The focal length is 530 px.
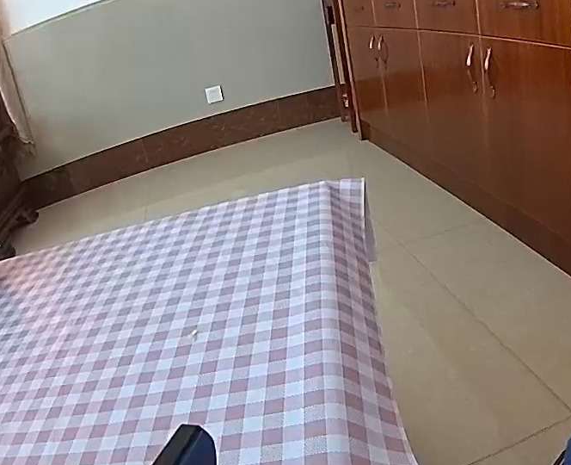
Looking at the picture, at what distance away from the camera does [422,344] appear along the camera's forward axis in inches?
41.81

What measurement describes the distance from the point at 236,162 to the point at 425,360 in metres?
1.789

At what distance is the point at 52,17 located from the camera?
248.0 cm

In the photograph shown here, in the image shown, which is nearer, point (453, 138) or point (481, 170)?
point (481, 170)

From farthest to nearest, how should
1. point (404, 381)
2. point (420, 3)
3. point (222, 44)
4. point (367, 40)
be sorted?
point (222, 44) > point (367, 40) > point (420, 3) > point (404, 381)

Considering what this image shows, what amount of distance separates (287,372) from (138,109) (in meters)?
2.639

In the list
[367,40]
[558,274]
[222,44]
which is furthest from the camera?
[222,44]

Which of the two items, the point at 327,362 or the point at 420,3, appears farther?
the point at 420,3

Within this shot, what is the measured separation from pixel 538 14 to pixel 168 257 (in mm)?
907

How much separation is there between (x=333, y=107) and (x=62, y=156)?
1.553 metres

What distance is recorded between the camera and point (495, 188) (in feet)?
4.542

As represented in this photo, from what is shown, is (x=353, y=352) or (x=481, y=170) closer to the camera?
(x=353, y=352)

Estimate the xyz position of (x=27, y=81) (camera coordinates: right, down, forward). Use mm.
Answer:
(-1442, -841, 2579)

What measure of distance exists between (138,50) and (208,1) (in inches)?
17.34

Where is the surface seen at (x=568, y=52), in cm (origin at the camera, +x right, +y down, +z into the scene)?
(55.4, -38.3, 92.0)

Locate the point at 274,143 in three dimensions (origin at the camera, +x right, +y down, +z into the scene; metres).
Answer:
(-0.064, -0.466, 2.757)

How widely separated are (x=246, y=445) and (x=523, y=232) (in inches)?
47.07

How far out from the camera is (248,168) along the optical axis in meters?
2.483

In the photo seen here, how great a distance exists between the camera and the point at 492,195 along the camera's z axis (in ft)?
4.650

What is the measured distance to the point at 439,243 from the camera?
143.1 centimetres

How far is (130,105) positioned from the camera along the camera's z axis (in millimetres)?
2749

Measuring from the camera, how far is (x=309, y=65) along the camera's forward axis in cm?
283.4

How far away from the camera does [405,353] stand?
41.35 inches
